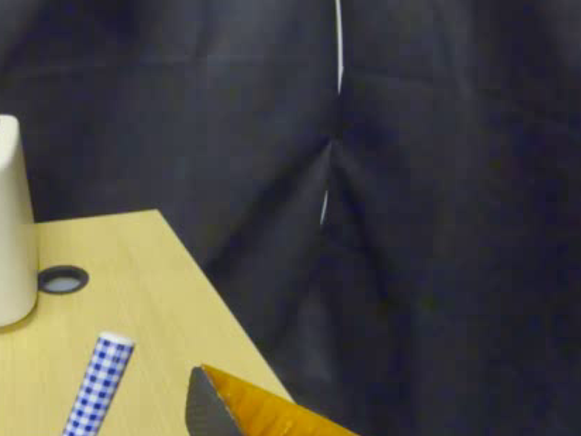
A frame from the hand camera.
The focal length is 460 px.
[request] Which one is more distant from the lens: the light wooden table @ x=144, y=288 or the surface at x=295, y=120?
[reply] The surface at x=295, y=120
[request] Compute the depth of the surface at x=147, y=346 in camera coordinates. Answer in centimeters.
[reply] 33.3 centimeters
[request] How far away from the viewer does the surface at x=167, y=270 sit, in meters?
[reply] 0.453 meters
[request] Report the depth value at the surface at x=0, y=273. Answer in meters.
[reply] 0.289 meters
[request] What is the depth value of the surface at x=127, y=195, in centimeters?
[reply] 64.2 centimeters
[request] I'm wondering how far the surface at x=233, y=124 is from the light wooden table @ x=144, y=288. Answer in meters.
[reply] 0.368 meters
